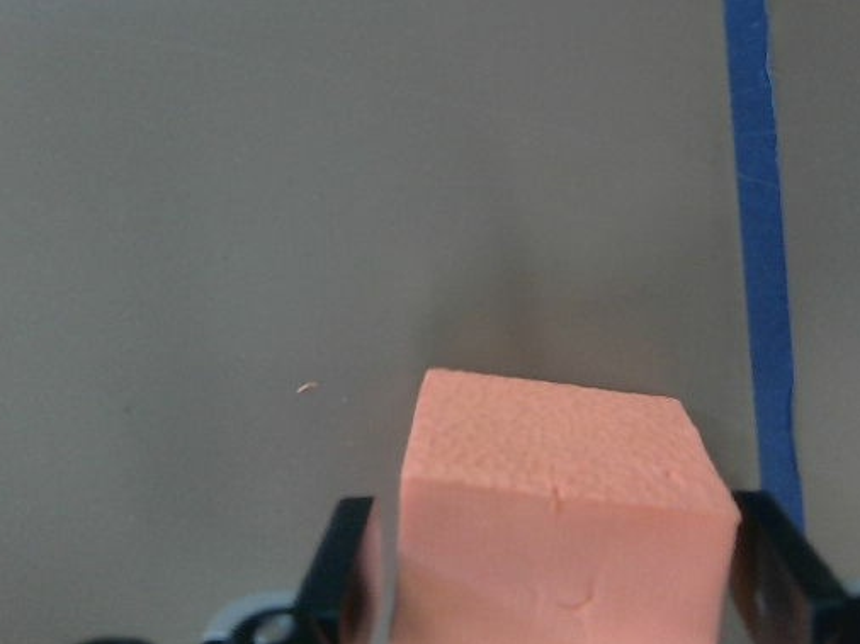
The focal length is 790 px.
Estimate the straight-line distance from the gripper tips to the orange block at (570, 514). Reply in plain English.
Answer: The orange block at (570, 514) is located 3.4 cm from the end effector's fingertips.
